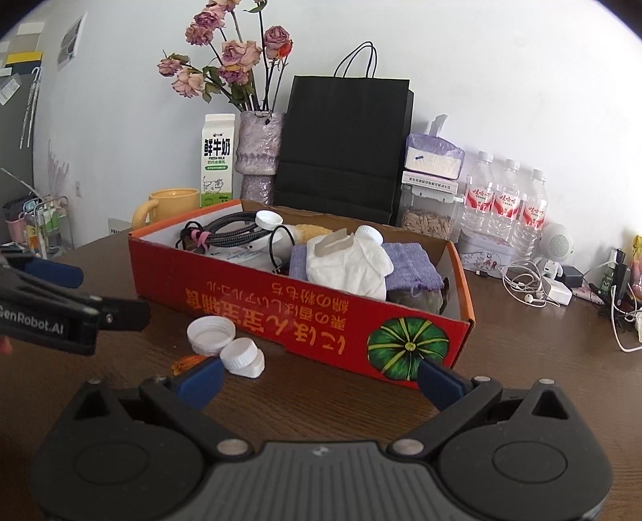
Input: please estimate depth for the spot at column 177, row 235
Output: 33.1 centimeters.
Input: Which is the more distant of the spot at column 249, row 307 and the spot at column 342, row 94?
Output: The spot at column 342, row 94.
Input: Is the spot at column 94, row 192 farther from the camera than the spot at column 523, row 369? Yes or no?
Output: Yes.
Input: How far does the camera sit from the spot at column 412, row 377?
Output: 21.7 centimeters.
Input: How far does the camera sit from the spot at column 565, row 192?
Output: 47.2 centimeters.
